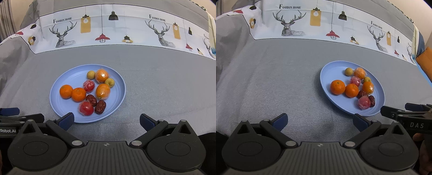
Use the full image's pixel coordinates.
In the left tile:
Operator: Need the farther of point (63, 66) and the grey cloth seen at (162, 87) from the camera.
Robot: point (63, 66)
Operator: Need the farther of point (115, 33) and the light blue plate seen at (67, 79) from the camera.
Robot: point (115, 33)
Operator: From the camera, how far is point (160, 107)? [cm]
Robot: 23.4 centimeters
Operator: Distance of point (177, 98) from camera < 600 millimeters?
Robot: yes
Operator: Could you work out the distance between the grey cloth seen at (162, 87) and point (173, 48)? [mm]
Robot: 414 millimeters
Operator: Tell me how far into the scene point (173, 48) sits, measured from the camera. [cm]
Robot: 49.4 centimeters
